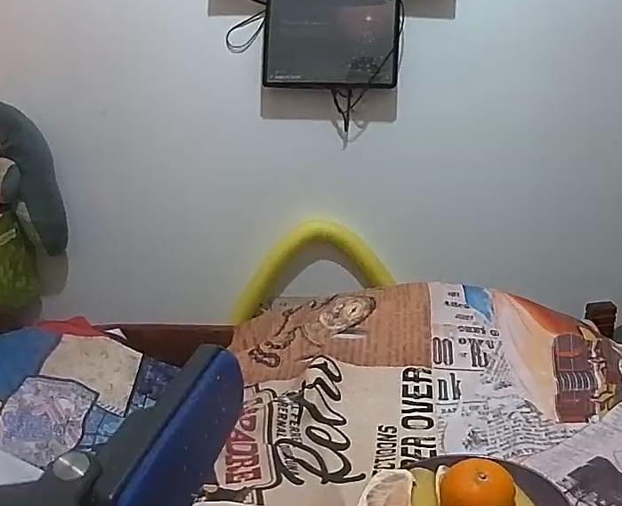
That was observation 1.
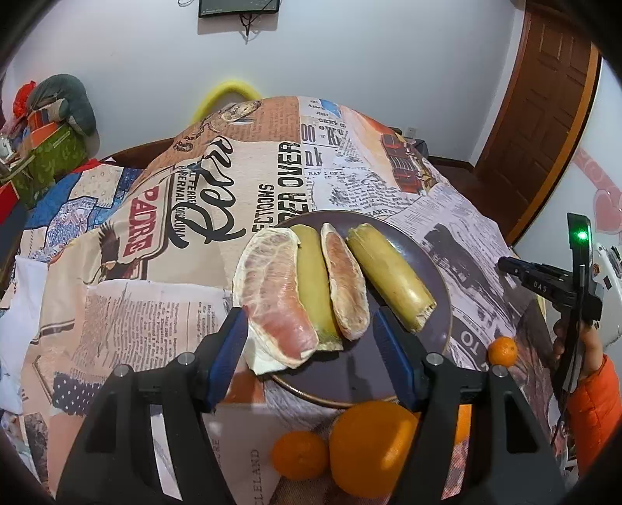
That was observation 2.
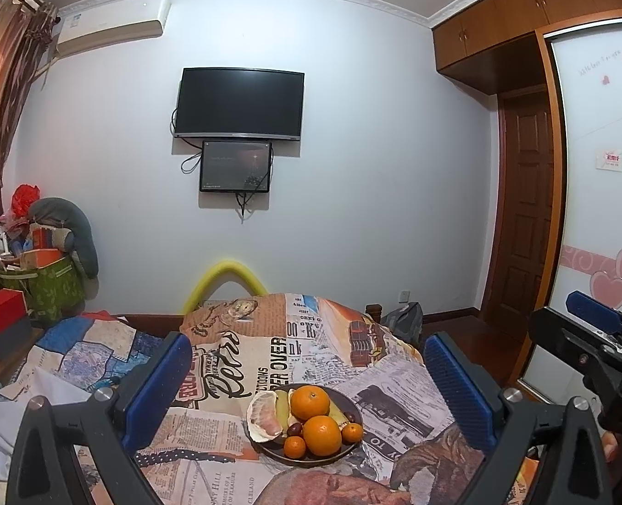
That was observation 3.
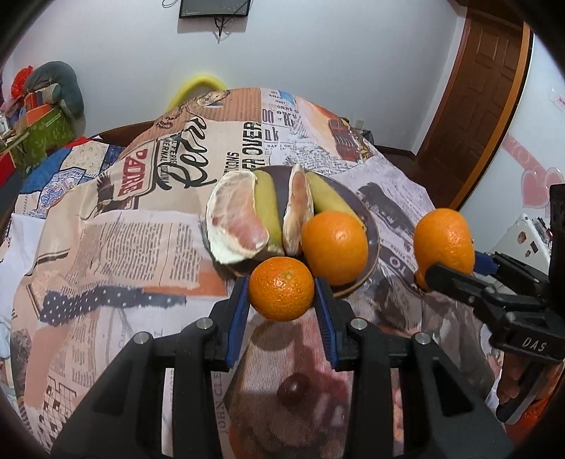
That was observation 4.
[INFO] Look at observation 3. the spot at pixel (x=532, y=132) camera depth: 61.1 inches
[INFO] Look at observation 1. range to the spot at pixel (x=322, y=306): 38.1 inches
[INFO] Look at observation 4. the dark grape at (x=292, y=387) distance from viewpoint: 4.8 inches
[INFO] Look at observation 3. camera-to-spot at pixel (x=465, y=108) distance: 73.2 inches
